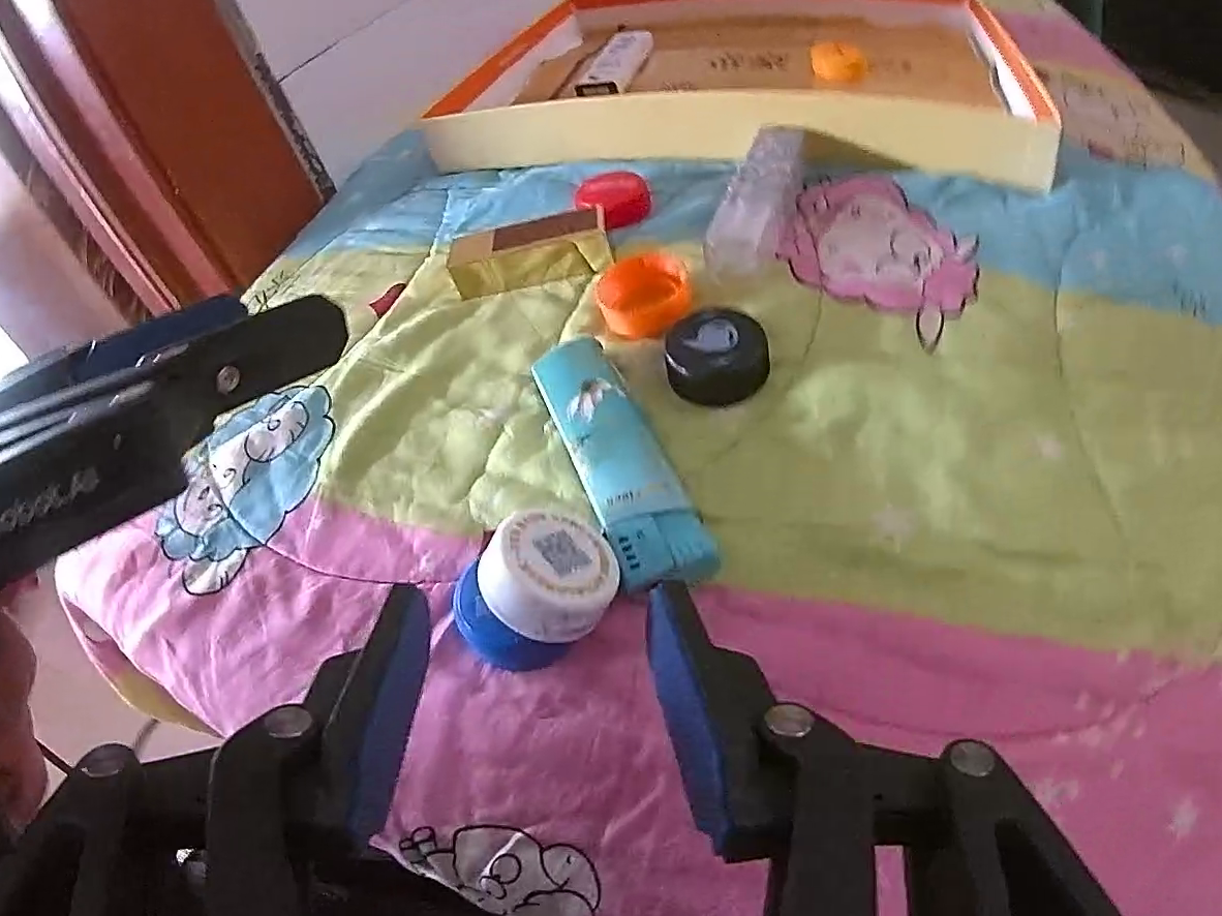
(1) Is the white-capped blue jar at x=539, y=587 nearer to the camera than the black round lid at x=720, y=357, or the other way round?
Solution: The nearer one is the white-capped blue jar.
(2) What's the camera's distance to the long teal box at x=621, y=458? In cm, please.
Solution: The long teal box at x=621, y=458 sits about 16 centimeters away.
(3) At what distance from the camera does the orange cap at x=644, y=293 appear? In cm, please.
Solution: About 20 centimeters.
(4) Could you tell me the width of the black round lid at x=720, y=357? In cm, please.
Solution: Around 3 centimeters, I'd say.
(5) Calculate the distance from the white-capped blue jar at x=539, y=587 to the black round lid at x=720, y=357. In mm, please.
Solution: My estimate is 80 millimeters.
